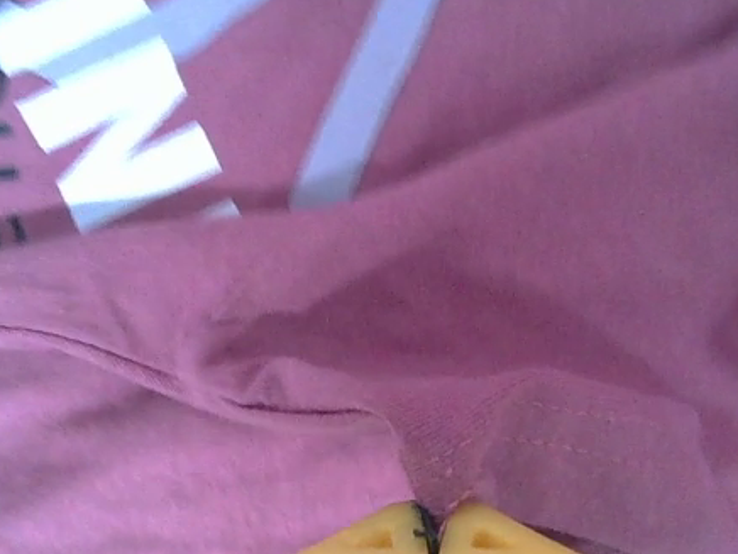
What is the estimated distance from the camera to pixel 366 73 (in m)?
0.137

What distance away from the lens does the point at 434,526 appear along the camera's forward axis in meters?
0.083

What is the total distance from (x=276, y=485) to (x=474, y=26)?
101 mm

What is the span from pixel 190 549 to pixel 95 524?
20mm

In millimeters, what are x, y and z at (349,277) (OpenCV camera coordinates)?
(-4, 0, 134)

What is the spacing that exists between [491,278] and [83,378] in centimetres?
8.5

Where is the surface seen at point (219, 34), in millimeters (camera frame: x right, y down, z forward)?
(-30, -49, 140)

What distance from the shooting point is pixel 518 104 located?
0.440 ft

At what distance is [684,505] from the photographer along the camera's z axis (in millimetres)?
124

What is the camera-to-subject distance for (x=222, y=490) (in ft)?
0.445

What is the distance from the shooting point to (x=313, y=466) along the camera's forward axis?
134mm

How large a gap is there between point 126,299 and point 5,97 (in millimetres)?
50

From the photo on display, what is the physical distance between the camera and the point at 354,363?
13.1 centimetres

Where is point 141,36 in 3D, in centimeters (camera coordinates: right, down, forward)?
(-4.6, -4.9, 14.1)

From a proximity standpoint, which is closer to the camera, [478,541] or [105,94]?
[478,541]

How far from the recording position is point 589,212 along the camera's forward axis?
0.422ft

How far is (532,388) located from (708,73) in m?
0.071

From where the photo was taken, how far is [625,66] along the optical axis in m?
0.132

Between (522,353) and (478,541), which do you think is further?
(522,353)

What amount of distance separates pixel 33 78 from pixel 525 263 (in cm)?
10.8
